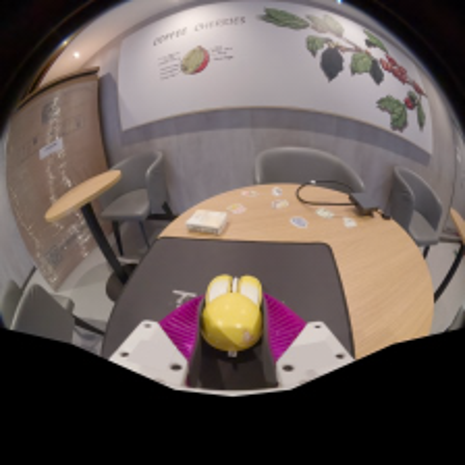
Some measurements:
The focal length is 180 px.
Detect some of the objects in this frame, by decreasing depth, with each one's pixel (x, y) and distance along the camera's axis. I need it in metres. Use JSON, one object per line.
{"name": "gray chair", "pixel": [142, 194], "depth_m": 1.430}
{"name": "gray chair", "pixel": [277, 165], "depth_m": 1.009}
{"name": "small paper sticker", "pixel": [279, 204], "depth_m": 0.391}
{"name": "small paper sticker", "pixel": [235, 208], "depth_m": 0.387}
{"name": "small paper sticker", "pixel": [322, 212], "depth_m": 0.355}
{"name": "small paper sticker", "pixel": [299, 221], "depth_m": 0.334}
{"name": "white small box", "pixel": [202, 221], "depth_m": 0.324}
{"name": "small paper sticker", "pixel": [349, 223], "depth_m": 0.319}
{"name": "black power adapter", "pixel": [366, 206], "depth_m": 0.315}
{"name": "black desk mat", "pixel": [304, 277], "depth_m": 0.222}

